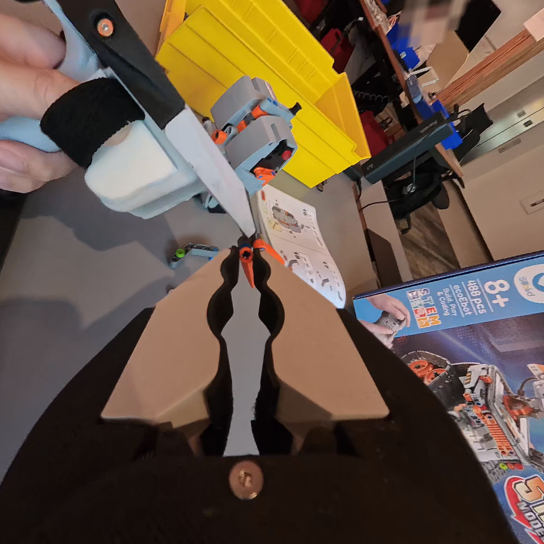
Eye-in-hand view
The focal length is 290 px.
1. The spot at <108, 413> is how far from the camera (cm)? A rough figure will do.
Approx. 6 cm.
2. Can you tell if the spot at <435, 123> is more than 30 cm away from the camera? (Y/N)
Y.
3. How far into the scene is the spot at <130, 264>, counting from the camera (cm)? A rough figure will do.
Approx. 23 cm.
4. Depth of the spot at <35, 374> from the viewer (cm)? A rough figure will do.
Approx. 16 cm.
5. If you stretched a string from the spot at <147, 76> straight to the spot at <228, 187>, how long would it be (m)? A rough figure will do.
Approx. 0.05 m.
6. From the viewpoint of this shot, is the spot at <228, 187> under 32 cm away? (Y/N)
Y.
